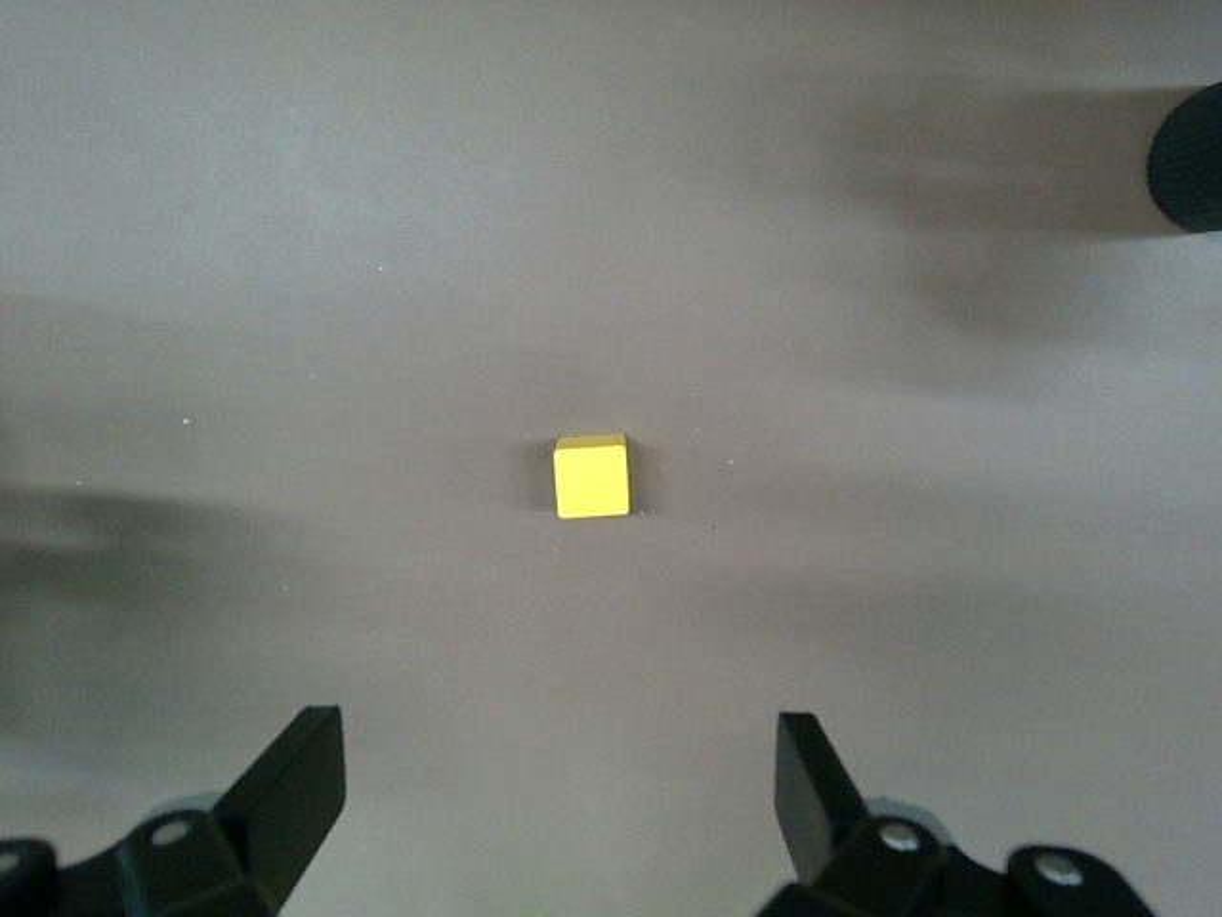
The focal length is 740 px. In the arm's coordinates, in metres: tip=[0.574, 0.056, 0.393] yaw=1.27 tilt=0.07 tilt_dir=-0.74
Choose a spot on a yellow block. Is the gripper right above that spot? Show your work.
Yellow block: at (592, 463)
Spot straight below the gripper: (609, 458)
Offset right in the image ≈ -0.012 m
Offset up in the image ≈ -0.003 m
Image right, in the arm's axes = (cos(yaw), sin(yaw)) = (cos(1.27), sin(1.27)) = (0.296, 0.955)
Image up, in the arm's axes = (-sin(yaw), cos(yaw)) = (-0.955, 0.296)
Move = offset right * image right + offset up * image up = -0.012 * (0.296, 0.955) + (-0.003) * (-0.955, 0.296) = (-0.001, -0.012) m
Goal = tip + move = (0.574, 0.056) + (-0.001, -0.012) = (0.573, 0.044) m
Length of the move = sqrt((-0.001)^2 + (-0.012)^2) = 0.012 m
Lined up (within 0.02 m)? 0.012 < 0.02, so yes
